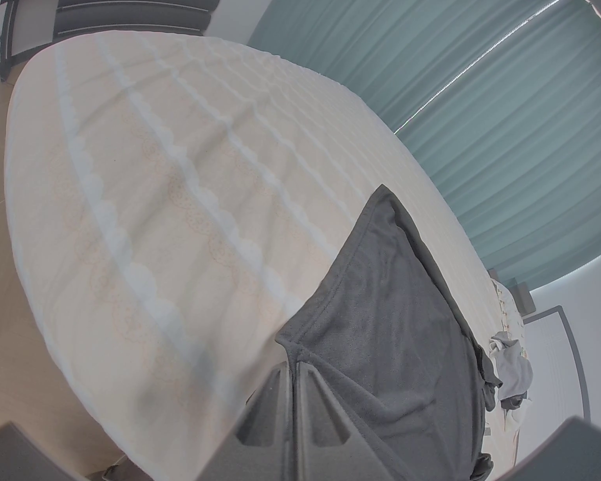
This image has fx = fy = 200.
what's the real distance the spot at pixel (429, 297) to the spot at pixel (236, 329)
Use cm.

Roughly 29.6 cm.

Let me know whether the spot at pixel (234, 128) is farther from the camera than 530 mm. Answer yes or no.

No

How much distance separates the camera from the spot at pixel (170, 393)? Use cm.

Estimated at 8.1 cm.

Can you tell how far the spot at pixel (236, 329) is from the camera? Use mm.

Looks like 122 mm.

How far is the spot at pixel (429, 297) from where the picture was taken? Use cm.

The spot at pixel (429, 297) sits about 28.3 cm away.

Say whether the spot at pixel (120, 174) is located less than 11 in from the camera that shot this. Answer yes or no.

Yes

